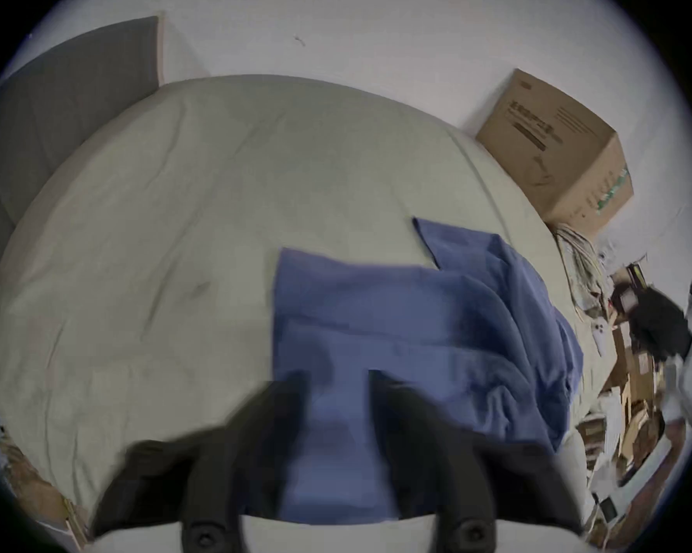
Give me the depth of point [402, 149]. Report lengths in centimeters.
About 40.1 cm
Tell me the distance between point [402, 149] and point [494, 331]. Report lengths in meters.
About 0.383 m
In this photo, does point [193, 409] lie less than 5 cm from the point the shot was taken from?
No
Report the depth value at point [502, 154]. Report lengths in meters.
About 0.738 m
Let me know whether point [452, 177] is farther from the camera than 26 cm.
Yes
